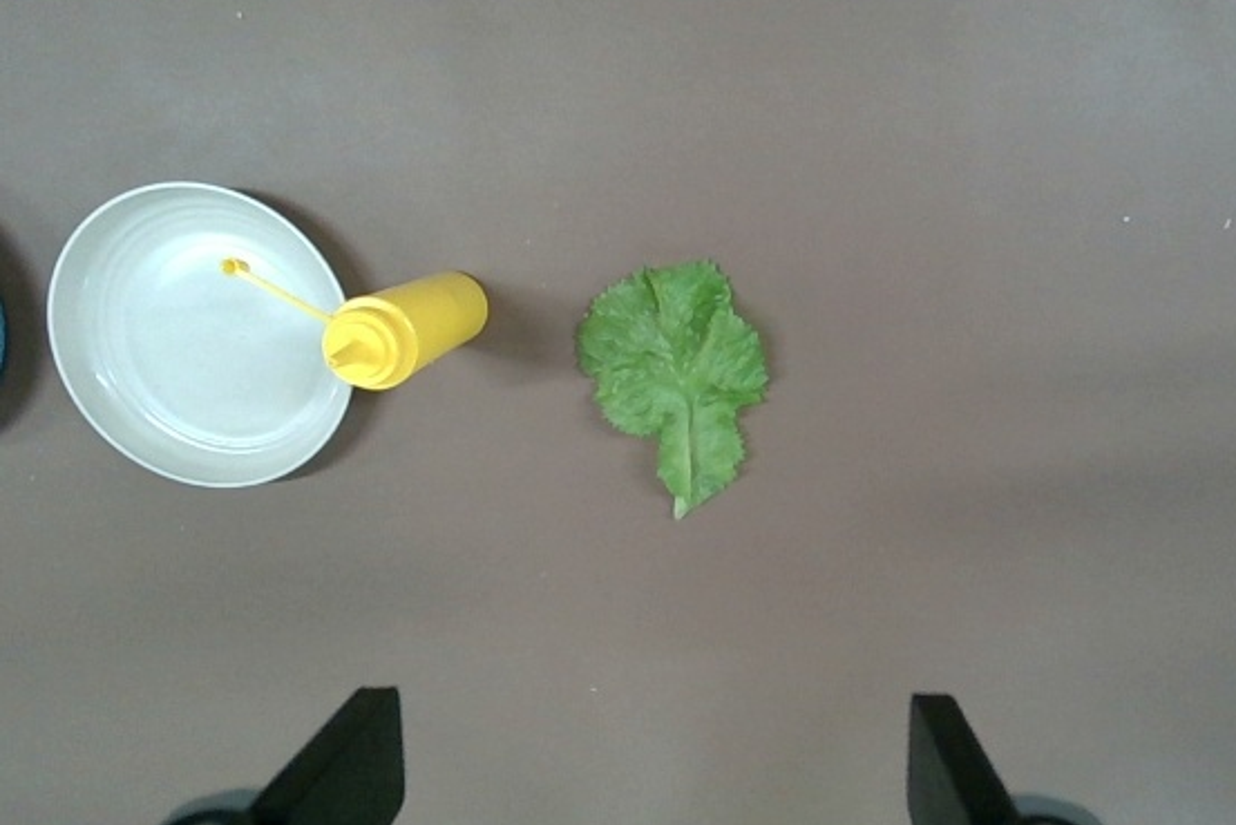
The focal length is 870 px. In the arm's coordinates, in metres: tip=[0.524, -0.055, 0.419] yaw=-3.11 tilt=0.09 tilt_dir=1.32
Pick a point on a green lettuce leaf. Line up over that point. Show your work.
Green lettuce leaf: pixel (673, 361)
Where the gripper would land: (713, 367)
Offset right in the image ≈ -0.026 m
Offset up in the image ≈ 0.004 m
Image right, in the arm's axes = (cos(yaw), sin(yaw)) = (cos(-3.11), sin(-3.11)) = (-1.000, -0.032)
Image up, in the arm's axes = (-sin(yaw), cos(yaw)) = (0.032, -1.000)
Move = offset right × image right + offset up × image up = -0.026 × (-1.000, -0.032) + 0.004 × (0.032, -1.000) = (0.026, -0.003) m
Target = tip + move = (0.524, -0.055) + (0.026, -0.003) = (0.550, -0.058) m
Distance to move = √(0.026² + (-0.003)²) = 0.026 m
Lined up already (within 0.02 m)? 0.026 ≥ 0.02, so no
